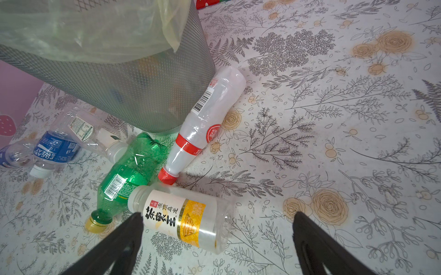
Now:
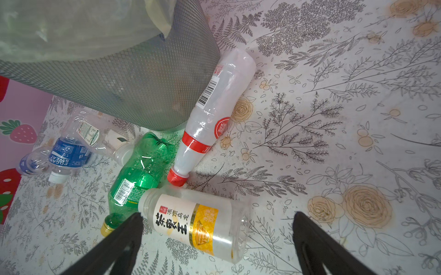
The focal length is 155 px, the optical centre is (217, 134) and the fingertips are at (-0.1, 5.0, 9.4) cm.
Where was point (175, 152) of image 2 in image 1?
[167, 153]
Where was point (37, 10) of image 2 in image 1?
[79, 22]
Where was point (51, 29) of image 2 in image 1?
[86, 37]
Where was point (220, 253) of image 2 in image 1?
[205, 244]
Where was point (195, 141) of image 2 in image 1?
[188, 143]
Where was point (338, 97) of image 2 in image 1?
[312, 115]
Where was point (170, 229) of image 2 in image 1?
[159, 222]
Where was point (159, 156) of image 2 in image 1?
[150, 156]
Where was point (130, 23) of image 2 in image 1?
[148, 38]
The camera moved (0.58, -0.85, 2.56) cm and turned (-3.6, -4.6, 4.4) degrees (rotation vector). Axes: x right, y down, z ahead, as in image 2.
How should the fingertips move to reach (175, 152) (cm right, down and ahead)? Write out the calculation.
Same point in image 1: (167, 153)
Lens distortion: small
With the camera's turn undone = (167, 153) rotated by (3.6, 4.6, -4.4) degrees = (182, 146)
Disparity in x = 182 - 175 = 7 px, too small to triangulate
Estimated depth ≈ 27.0 cm
Right of the camera ≈ -7.4 cm
Down from the camera ≈ 2.9 cm
From the fingertips = (right, down, depth) - fingertips = (-7.4, 2.9, 27.0) - (-0.1, 5.0, 9.4) = (-7.3, -2.1, 17.6) cm
Between the fingers? no
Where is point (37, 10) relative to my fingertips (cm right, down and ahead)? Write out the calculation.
Same point in image 1: (79, 22)
Lens distortion: small
With the camera's turn undone = (79, 22) rotated by (3.6, 4.6, -4.4) degrees = (86, 25)
Disparity in x = 86 - 37 = 49 px
Pixels from centre = 86 - 217 = -131 px
Depth = (focal length · move right - pixels from centre · move ahead) / disparity = (155 · 0.58 - (-131) · 2.56) / 49 = (89.9 - (-335.36)) / 49 = 425.26 / 49 = 8.7 cm
Right of the camera ≈ -10.1 cm
Down from the camera ≈ -6.5 cm
From the fingertips = (right, down, depth) - fingertips = (-10.1, -6.5, 8.7) - (-0.1, 5.0, 9.4) = (-10.0, -11.5, -0.7) cm
Between the fingers? no
